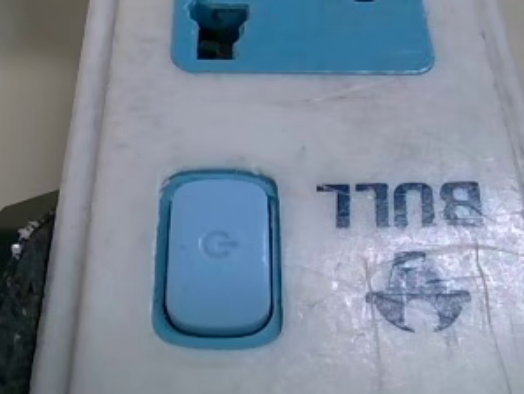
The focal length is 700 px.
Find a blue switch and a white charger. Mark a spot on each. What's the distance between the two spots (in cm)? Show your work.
Blue switch: pixel (218, 234), depth ≈ 7.3 cm
White charger: pixel (313, 294), depth ≈ 7.0 cm
Gap across the image ≈ 1.1 cm
Depth gap = 7.3 - 7.0 = 0.3 cm
Straight-line distance = √(gap across the image² + depth gap²) = √(1.1² + 0.3²) = 1.1 cm
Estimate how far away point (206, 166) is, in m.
0.078
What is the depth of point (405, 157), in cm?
7.8
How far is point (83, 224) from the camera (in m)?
0.075
